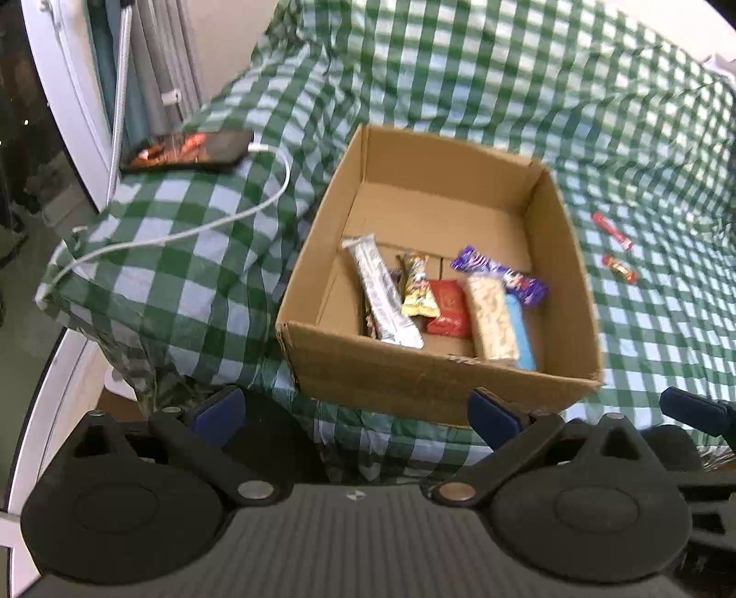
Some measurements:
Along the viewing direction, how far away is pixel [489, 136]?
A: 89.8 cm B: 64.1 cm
B
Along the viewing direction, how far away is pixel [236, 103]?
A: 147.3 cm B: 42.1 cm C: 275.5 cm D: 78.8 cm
B
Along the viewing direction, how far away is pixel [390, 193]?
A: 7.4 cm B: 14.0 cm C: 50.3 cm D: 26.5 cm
C
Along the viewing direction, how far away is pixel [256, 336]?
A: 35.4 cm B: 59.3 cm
A
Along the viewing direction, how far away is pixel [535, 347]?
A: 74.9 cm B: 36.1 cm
B
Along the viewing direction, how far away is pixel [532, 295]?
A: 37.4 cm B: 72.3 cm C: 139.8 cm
A
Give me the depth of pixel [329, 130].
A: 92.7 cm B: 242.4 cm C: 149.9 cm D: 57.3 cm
D
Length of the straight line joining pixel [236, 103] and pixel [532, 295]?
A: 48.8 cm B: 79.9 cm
A
